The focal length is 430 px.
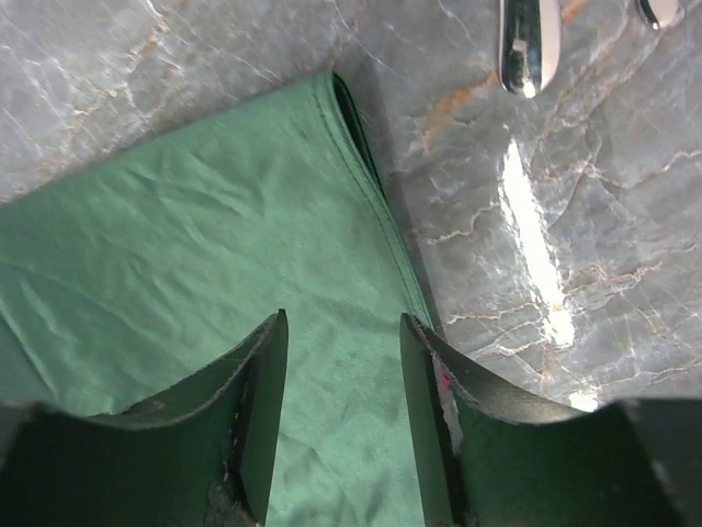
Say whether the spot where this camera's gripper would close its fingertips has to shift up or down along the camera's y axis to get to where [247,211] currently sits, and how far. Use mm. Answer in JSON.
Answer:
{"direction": "up", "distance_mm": 44}

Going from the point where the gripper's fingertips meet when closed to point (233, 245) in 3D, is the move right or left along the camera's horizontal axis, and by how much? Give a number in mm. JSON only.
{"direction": "left", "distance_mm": 52}

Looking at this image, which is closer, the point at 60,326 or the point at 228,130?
the point at 228,130

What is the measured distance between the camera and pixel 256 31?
16.2cm

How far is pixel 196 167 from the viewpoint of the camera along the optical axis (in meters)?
0.189

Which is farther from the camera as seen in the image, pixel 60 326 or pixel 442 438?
pixel 60 326

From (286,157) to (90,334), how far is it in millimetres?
161

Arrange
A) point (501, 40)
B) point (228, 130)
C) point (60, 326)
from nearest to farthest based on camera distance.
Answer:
point (501, 40) < point (228, 130) < point (60, 326)

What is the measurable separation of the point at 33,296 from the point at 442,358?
0.807ft

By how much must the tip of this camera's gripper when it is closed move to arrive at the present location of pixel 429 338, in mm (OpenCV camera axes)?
(24, -1, -32)

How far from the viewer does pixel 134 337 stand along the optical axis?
235 millimetres

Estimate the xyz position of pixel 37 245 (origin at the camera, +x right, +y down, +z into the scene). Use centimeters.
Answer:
(-16.6, -1.0, 22.7)

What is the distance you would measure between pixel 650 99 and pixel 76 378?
0.317 metres

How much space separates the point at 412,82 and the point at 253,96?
6.3 centimetres

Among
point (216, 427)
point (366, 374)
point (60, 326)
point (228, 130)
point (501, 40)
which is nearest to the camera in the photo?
point (216, 427)

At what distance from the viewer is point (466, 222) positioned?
0.170 metres

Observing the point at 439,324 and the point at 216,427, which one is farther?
the point at 439,324

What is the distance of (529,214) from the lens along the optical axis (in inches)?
6.44

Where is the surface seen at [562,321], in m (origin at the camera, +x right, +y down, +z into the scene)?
(0.088, 0.023, 0.176)

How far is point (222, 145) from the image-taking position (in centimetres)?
18.3

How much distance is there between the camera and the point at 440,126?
0.523 feet

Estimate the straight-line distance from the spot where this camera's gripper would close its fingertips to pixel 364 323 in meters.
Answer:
0.050

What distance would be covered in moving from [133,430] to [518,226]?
15.5 centimetres

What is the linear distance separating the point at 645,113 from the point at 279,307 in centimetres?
16.4

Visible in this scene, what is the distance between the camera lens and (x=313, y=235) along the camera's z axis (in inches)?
7.39

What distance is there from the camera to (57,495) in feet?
0.120

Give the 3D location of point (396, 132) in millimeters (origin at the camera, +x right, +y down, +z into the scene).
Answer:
(18, -51, 164)
